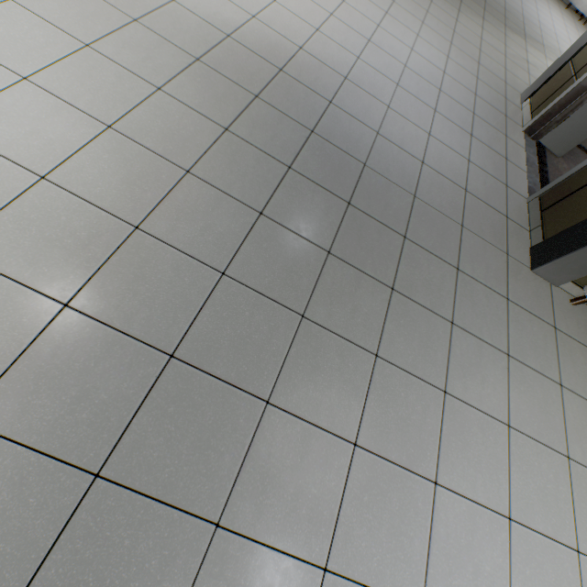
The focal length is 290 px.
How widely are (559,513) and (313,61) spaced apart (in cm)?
388

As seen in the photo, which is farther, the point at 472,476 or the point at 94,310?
the point at 472,476

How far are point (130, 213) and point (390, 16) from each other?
4.48m

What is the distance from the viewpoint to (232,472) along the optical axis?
125 cm

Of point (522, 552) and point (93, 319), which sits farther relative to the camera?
point (522, 552)

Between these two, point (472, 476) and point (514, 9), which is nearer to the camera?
point (472, 476)

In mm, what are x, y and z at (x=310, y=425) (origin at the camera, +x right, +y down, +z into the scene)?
(83, 647, 1443)

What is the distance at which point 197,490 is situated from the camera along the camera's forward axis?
3.91 feet

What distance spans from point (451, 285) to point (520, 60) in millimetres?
5557

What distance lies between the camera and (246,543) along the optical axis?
1176 millimetres

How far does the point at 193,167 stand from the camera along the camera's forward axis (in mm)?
1815

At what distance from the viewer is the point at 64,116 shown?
165 centimetres

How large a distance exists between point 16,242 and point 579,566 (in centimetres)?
335

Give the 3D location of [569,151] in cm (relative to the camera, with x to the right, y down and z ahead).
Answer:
(387, -199, 412)

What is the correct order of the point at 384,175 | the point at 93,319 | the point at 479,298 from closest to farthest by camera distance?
the point at 93,319 < the point at 479,298 < the point at 384,175

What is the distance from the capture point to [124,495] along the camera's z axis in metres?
1.11

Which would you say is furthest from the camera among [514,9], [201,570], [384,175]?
[514,9]

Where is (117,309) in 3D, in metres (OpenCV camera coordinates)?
(-0.81, 0.07, 1.35)

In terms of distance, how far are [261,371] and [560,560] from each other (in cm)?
196

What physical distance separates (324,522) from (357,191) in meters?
2.06

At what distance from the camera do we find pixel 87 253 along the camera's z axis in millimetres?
1403

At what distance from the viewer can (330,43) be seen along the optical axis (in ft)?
9.89

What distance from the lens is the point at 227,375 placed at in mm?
1401
